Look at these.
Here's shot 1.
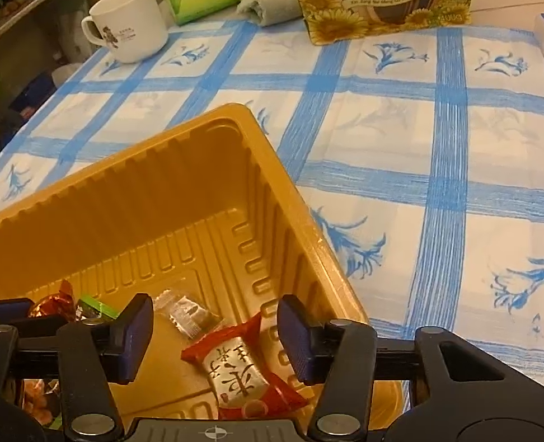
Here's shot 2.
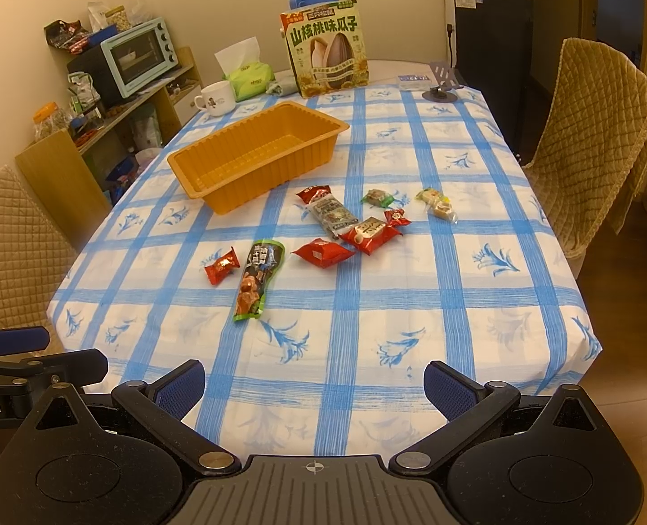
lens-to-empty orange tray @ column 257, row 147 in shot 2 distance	63.9 centimetres
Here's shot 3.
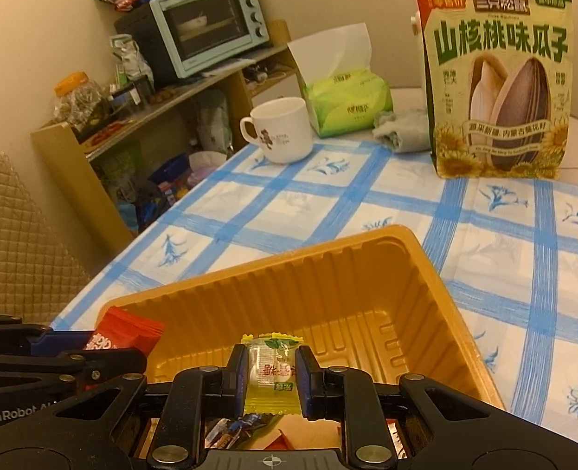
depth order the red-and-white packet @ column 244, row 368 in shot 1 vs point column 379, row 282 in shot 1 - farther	Point column 379, row 282 in shot 1
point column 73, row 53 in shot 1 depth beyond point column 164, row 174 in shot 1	81.6 centimetres
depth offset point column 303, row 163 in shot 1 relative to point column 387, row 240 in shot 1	5.4 centimetres
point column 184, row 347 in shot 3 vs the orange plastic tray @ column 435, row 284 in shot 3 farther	Point column 184, row 347 in shot 3
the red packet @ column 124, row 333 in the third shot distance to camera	18.4 centimetres
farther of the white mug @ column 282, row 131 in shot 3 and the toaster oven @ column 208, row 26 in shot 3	The toaster oven
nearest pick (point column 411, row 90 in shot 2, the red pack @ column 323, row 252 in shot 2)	The red pack @ column 323, row 252 in shot 2
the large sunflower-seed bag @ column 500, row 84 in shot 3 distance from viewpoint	31.1 centimetres
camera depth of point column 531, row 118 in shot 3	32.2 centimetres
